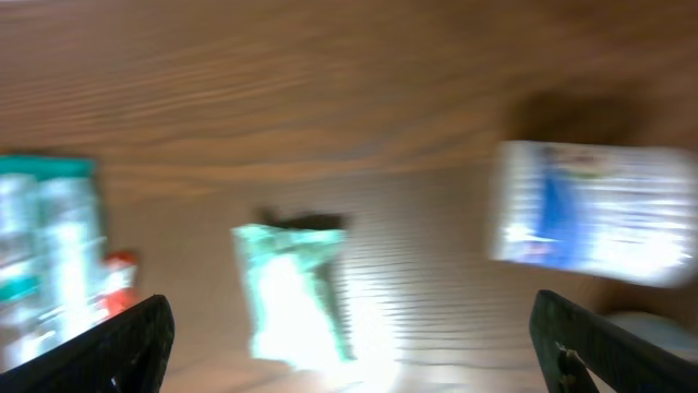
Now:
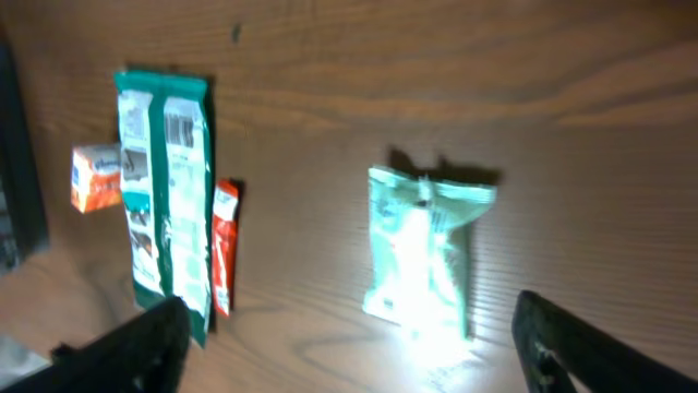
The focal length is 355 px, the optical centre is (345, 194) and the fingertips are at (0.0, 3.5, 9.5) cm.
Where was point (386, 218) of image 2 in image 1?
[251, 269]
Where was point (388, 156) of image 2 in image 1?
[255, 213]
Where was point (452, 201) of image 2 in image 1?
[305, 246]
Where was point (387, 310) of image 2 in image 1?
[271, 351]
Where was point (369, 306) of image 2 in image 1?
[253, 351]
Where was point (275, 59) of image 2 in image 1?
[149, 137]
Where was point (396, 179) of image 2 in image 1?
[259, 233]
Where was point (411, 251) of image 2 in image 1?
[280, 294]
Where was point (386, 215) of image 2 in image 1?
[251, 266]
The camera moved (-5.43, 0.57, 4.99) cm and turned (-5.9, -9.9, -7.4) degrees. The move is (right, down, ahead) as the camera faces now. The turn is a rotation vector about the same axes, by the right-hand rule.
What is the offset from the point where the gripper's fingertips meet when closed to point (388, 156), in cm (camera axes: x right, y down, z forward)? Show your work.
Same point in image 1: (255, 213)
Lens distortion: small
Corrected for the turn = (255, 213) rotated by (5.9, 9.9, 7.4) degrees = (319, 169)
Shift in x = 319 - 388 = -69 px
Pixels from centre = 319 - 345 = -26 px
Depth = (focal length * move right - pixels from centre * move ahead) / shift = (355 * (-5.43) - (-26) * 4.99) / (-69) = (-1927.65 - (-129.74)) / (-69) = -1797.91 / (-69) = 26.1 cm
Right of the camera = (x - centre x) * depth / focal length = (388 - 345) * 26.1 / 355 = 3.2 cm
Down from the camera = (y - centre y) * depth / focal length = (156 - 194) * 26.1 / 355 = -2.8 cm
Offset = (right, down, depth) - fingertips = (3.2, -2.8, 26.1) - (0.0, 3.5, 9.5) = (3.2, -6.3, 16.6) cm
Would closing now pinch that exact spot? no
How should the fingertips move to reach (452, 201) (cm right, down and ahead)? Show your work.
Same point in image 1: (305, 246)
Lens distortion: small
Corrected for the turn = (305, 246) rotated by (5.9, 9.9, 7.4) degrees = (363, 207)
Shift in x = 363 - 452 = -89 px
Pixels from centre = 363 - 345 = 18 px
Depth = (focal length * move right - pixels from centre * move ahead) / shift = (355 * (-5.43) - 18 * 4.99) / (-89) = (-1927.65 - 89.82) / (-89) = -2017.47 / (-89) = 22.7 cm
Right of the camera = (x - centre x) * depth / focal length = (452 - 345) * 22.7 / 355 = 6.8 cm
Down from the camera = (y - centre y) * depth / focal length = (201 - 194) * 22.7 / 355 = 0.4 cm
Offset = (right, down, depth) - fingertips = (6.8, 0.4, 22.7) - (0.0, 3.5, 9.5) = (6.8, -3.1, 13.2) cm
Would closing now pinch that exact spot? no
